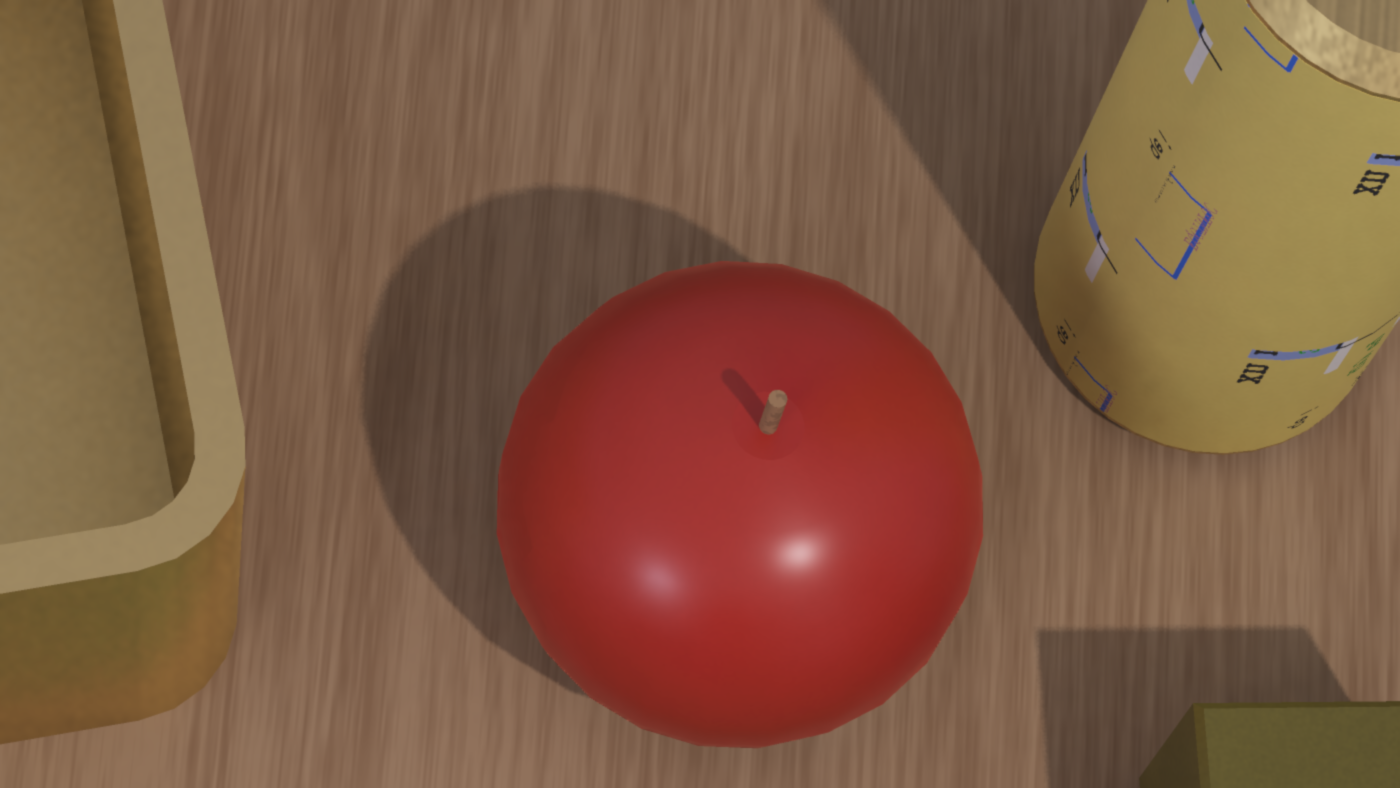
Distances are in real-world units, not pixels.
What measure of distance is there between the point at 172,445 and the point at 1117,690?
0.144m

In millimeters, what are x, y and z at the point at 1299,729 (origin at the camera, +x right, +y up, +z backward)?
(83, -46, -625)

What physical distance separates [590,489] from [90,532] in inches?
2.70

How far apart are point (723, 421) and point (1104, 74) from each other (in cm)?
12.5

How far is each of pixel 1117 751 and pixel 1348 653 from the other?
0.039 m

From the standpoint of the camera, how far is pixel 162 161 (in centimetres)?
60.7

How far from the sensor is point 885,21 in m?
0.702

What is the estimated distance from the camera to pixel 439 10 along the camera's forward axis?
0.694 meters

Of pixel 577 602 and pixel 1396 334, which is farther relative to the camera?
pixel 1396 334

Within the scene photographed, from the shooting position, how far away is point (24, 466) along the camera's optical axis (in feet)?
2.154

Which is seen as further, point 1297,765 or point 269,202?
point 269,202

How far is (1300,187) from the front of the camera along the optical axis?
23.18 inches

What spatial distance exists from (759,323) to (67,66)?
0.421ft

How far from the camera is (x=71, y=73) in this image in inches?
26.76

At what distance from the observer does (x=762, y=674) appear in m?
0.611

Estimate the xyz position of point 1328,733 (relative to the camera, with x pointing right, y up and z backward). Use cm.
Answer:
(8.7, -4.7, -62.5)

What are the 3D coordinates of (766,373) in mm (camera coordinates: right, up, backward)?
(9, 3, -610)

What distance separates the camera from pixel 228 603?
0.630 metres

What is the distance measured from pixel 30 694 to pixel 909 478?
0.412ft

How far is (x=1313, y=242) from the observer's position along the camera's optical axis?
0.602 m
